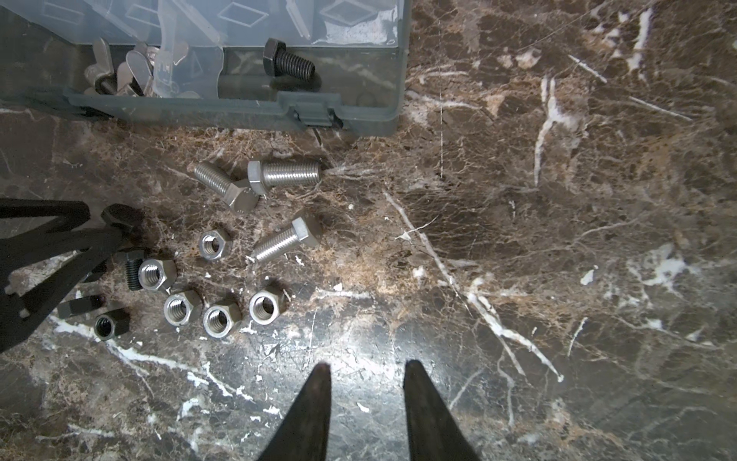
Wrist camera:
Assuming the lens faces north, is the black screw located at (282, 63) west or east of the black nut located at (111, 322)? East
Pushing the black nut located at (111, 322) from its left side in the image, would it travel toward the middle or the edge of the photo? The middle
Gripper shoves the silver screw located at (305, 232) sideways, camera view: which way does it go, right or left? Left
In OpenGL-style texture coordinates with v = 0 at the bottom of the image, which has the smaller v, the black screw located at (282, 63) or the black nut located at (111, 322)? The black nut
